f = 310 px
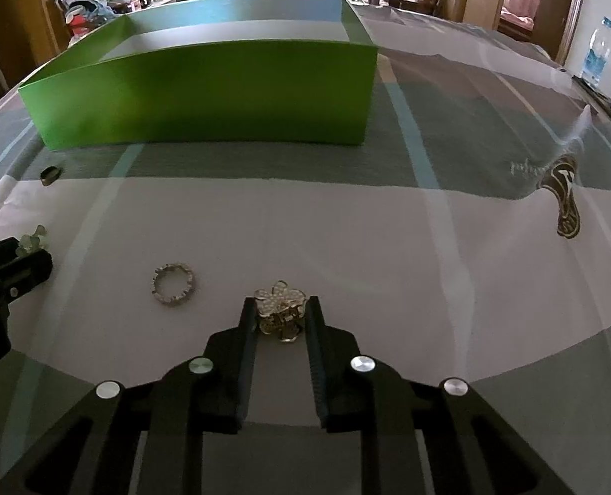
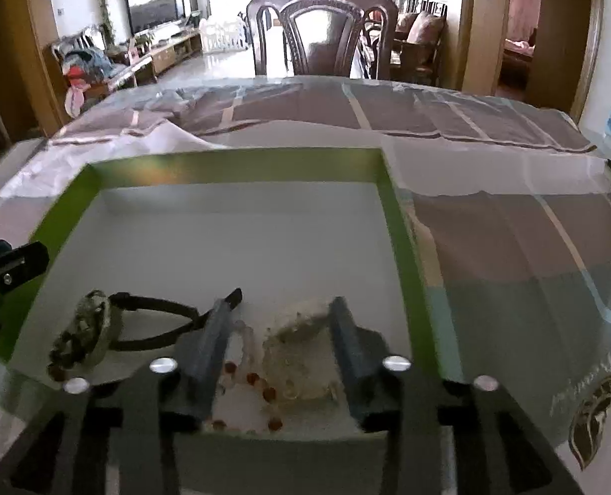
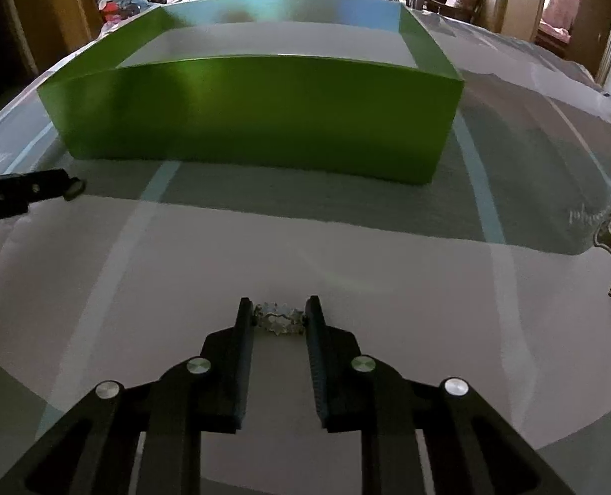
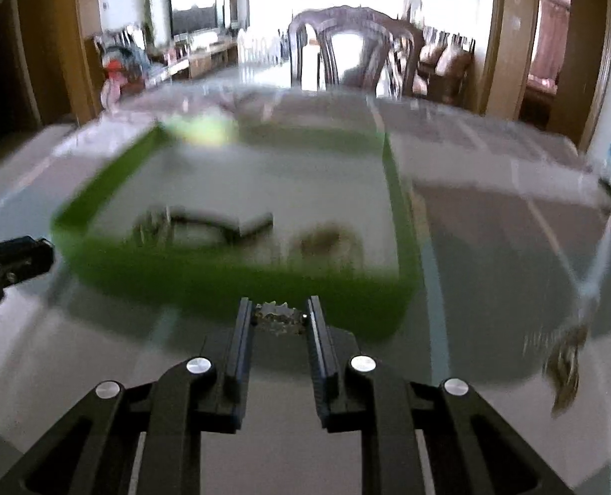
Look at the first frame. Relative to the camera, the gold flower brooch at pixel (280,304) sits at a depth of 0.121 metres.
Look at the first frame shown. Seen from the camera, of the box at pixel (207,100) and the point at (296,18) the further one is the point at (296,18).
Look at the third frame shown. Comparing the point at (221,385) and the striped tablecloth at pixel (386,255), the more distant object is the striped tablecloth at pixel (386,255).
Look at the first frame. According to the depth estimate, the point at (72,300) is 0.127 metres from the camera.
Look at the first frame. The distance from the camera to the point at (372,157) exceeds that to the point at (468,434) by 0.145 metres.
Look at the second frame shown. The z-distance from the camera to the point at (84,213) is 0.238 metres.
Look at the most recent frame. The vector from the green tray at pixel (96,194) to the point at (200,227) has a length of 0.111 metres.
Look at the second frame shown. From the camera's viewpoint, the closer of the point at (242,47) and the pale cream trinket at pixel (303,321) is the pale cream trinket at pixel (303,321).
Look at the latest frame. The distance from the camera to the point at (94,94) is 2.331 metres.
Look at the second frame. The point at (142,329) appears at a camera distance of 0.199 metres.
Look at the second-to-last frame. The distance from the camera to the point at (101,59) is 0.191 metres.
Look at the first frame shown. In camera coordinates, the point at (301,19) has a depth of 0.281 metres.
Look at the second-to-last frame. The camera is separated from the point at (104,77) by 0.131 metres.
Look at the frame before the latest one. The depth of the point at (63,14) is 1.634 metres.
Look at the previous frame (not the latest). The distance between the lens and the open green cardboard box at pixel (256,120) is 0.154 metres.
